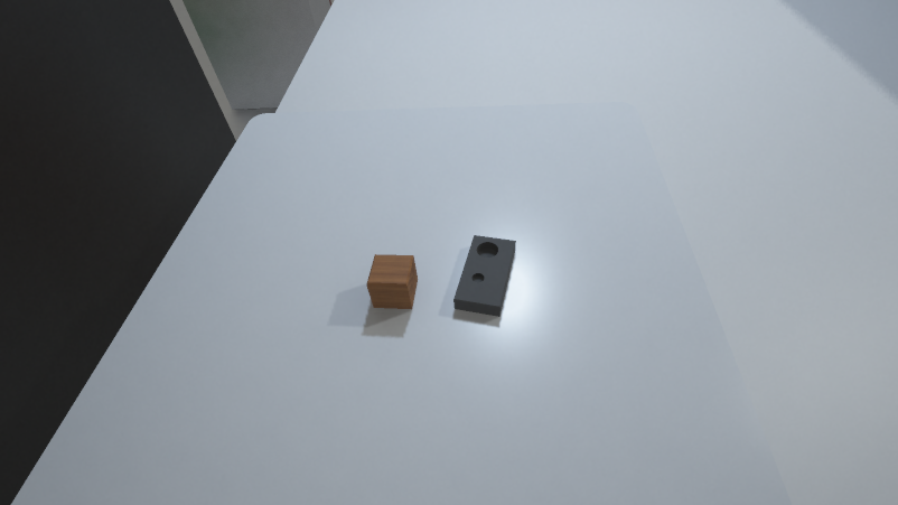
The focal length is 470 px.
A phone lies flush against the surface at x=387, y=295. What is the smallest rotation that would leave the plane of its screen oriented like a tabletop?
90°
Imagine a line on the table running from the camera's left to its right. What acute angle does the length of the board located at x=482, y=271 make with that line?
75°
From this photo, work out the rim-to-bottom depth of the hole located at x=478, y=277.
0.4cm
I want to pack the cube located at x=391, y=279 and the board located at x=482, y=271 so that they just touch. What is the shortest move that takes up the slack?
2.9cm
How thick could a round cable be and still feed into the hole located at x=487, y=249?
1.6cm
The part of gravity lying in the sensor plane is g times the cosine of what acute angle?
47°
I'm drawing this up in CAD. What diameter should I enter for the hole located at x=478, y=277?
0.8cm
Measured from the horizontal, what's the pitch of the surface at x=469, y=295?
1°
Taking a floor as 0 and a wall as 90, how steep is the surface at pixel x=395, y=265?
0°
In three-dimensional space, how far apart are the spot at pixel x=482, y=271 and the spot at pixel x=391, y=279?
6.4cm
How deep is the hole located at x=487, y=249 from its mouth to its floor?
0.7cm
